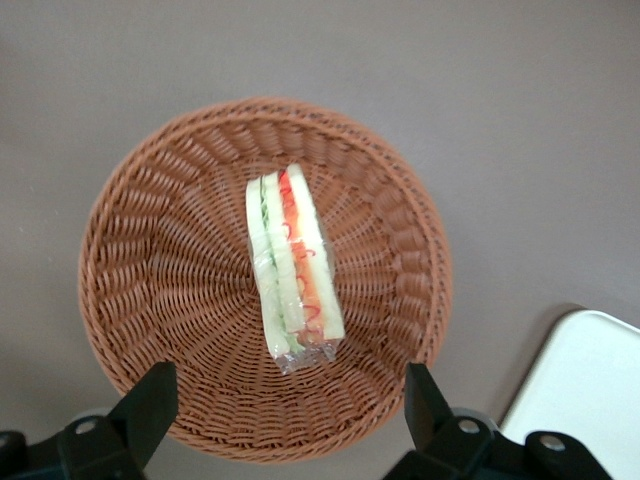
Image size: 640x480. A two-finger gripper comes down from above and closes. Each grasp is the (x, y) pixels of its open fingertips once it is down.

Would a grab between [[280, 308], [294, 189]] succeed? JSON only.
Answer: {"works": false, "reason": "finger_hits_object"}

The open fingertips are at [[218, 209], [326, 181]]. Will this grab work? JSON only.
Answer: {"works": false, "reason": "off_balance"}

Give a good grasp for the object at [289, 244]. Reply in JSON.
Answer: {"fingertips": [[240, 273], [342, 249]]}

